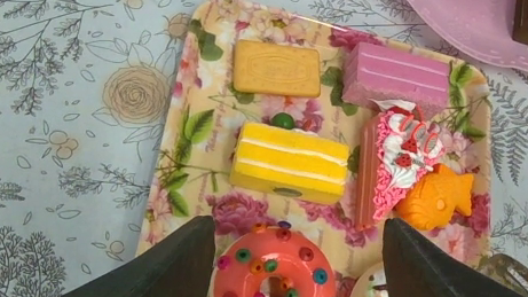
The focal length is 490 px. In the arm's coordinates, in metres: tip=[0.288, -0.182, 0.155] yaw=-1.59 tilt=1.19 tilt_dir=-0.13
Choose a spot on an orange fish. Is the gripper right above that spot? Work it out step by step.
Orange fish: at (438, 197)
Spot straight below the gripper: (242, 266)
Offset right in the picture ≈ 0.123 m
Offset up in the picture ≈ 0.048 m
Picture right, in the arm's axes = (cos(yaw), sin(yaw)) = (cos(-1.59), sin(-1.59)) = (-0.019, -1.000)
Picture up, in the arm's axes = (-sin(yaw), cos(yaw)) = (1.000, -0.019)
Move = offset right × picture right + offset up × picture up = 0.123 × (-0.019, -1.000) + 0.048 × (1.000, -0.019) = (0.046, -0.124) m
Goal = tip + move = (0.288, -0.182) + (0.046, -0.124) = (0.334, -0.306) m
Length of the move = √(0.046² + (-0.124)²) = 0.132 m
Lined up (within 0.02 m)? 0.132 ≥ 0.02, so no
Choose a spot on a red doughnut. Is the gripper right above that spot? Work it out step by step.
Red doughnut: at (274, 287)
Spot straight below the gripper: (242, 266)
Offset right in the picture ≈ 0.018 m
Offset up in the picture ≈ -0.010 m
Picture right, in the arm's axes = (cos(yaw), sin(yaw)) = (cos(-1.59), sin(-1.59)) = (-0.019, -1.000)
Picture up, in the arm's axes = (-sin(yaw), cos(yaw)) = (1.000, -0.019)
Move = offset right × picture right + offset up × picture up = 0.018 × (-0.019, -1.000) + (-0.010) × (1.000, -0.019) = (-0.010, -0.018) m
Goal = tip + move = (0.288, -0.182) + (-0.010, -0.018) = (0.278, -0.200) m
Length of the move = √((-0.010)² + (-0.018)²) = 0.021 m
Lined up (within 0.02 m)? 0.021 ≥ 0.02, so no
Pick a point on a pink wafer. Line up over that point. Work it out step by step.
Pink wafer: at (395, 76)
Spot straight below the gripper: (242, 266)
Offset right in the picture ≈ 0.093 m
Offset up in the picture ≈ 0.123 m
Picture right, in the arm's axes = (cos(yaw), sin(yaw)) = (cos(-1.59), sin(-1.59)) = (-0.019, -1.000)
Picture up, in the arm's axes = (-sin(yaw), cos(yaw)) = (1.000, -0.019)
Move = offset right × picture right + offset up × picture up = 0.093 × (-0.019, -1.000) + 0.123 × (1.000, -0.019) = (0.121, -0.095) m
Goal = tip + move = (0.288, -0.182) + (0.121, -0.095) = (0.409, -0.277) m
Length of the move = √(0.121² + (-0.095)²) = 0.154 m
Lined up before the move (within 0.02 m)? 0.154 ≥ 0.02, so no
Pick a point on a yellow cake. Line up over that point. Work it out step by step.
Yellow cake: at (290, 161)
Spot straight below the gripper: (242, 266)
Offset right in the picture ≈ 0.024 m
Offset up in the picture ≈ 0.059 m
Picture right, in the arm's axes = (cos(yaw), sin(yaw)) = (cos(-1.59), sin(-1.59)) = (-0.019, -1.000)
Picture up, in the arm's axes = (-sin(yaw), cos(yaw)) = (1.000, -0.019)
Move = offset right × picture right + offset up × picture up = 0.024 × (-0.019, -1.000) + 0.059 × (1.000, -0.019) = (0.059, -0.025) m
Goal = tip + move = (0.288, -0.182) + (0.059, -0.025) = (0.347, -0.207) m
Length of the move = √(0.059² + (-0.025)²) = 0.064 m
Lined up before the move (within 0.02 m)? 0.064 ≥ 0.02, so no
